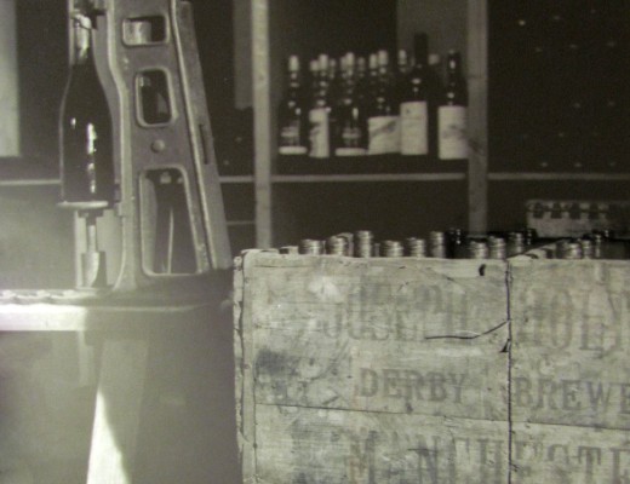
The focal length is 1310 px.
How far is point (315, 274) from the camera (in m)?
1.471
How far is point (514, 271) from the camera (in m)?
1.417
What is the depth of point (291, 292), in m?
1.478
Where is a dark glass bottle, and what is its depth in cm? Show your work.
Pixel: (85, 130)
Edge pixels: (80, 16), (87, 207)
Apparent size = sqrt((87 - 80)^2 + (207 - 16)^2) = 191 px
Real size: about 29.0 cm
Distance = focal length * real size / apparent size = 1310 * 29.0 / 191 = 198.9 cm
